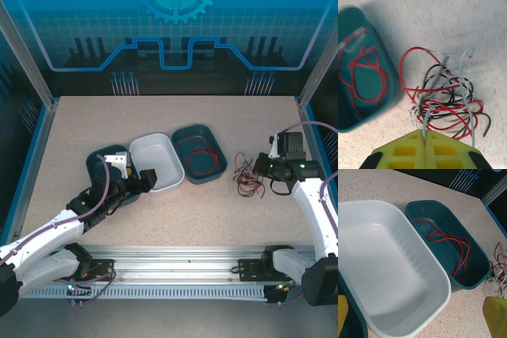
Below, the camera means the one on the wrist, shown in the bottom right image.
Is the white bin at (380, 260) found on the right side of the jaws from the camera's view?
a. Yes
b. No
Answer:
b
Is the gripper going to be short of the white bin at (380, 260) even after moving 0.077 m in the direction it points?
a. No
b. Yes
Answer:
b
